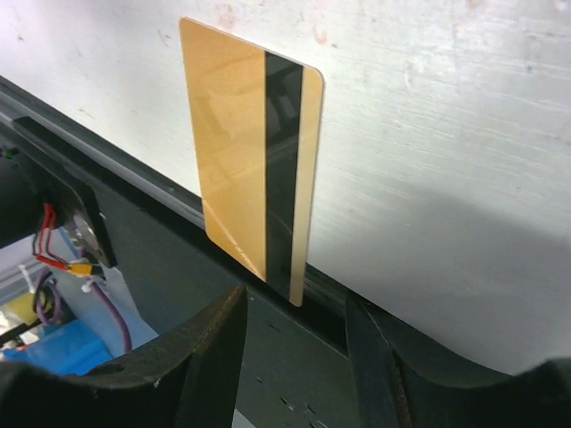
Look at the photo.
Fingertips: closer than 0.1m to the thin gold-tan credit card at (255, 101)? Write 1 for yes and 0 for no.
1
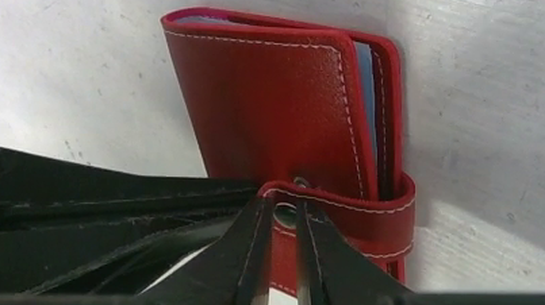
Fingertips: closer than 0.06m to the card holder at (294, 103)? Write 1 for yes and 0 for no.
1
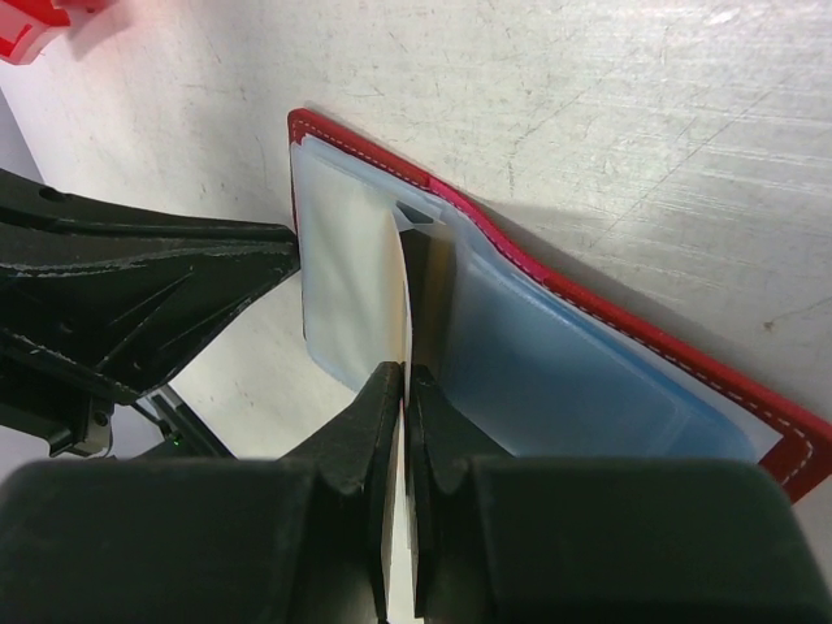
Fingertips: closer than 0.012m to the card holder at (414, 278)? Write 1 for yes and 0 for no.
0
